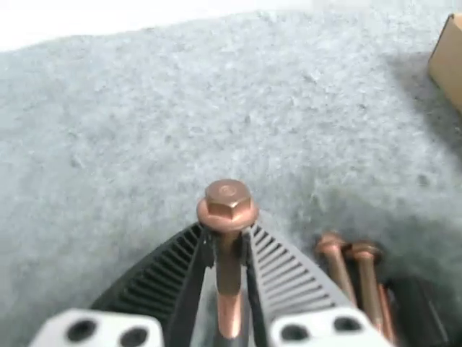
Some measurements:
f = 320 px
To give the copper hex-head bolt @ (364, 252) more sideways clearance from the copper-coloured hex-head bolt @ (228, 209), which way should the copper hex-head bolt @ (364, 252) be slid in the image, right or left?
(a) right
(b) left
Answer:
a
On the horizontal interval spanning the centers of the copper-coloured hex-head bolt @ (228, 209) and the copper hex-head bolt @ (364, 252), which end, left or right, is the copper-coloured hex-head bolt @ (228, 209) at?
(a) left
(b) right
Answer:
a
Assuming identical actual sizes, which would cover more pixels: the copper-coloured hex-head bolt @ (228, 209) or the copper hex-head bolt @ (364, 252)?
(a) the copper-coloured hex-head bolt
(b) the copper hex-head bolt
Answer:
a
Which of the copper-coloured hex-head bolt @ (228, 209) or the copper hex-head bolt @ (364, 252) could a straight wire from the camera reach only using the longer length?
(a) the copper-coloured hex-head bolt
(b) the copper hex-head bolt
Answer:
b
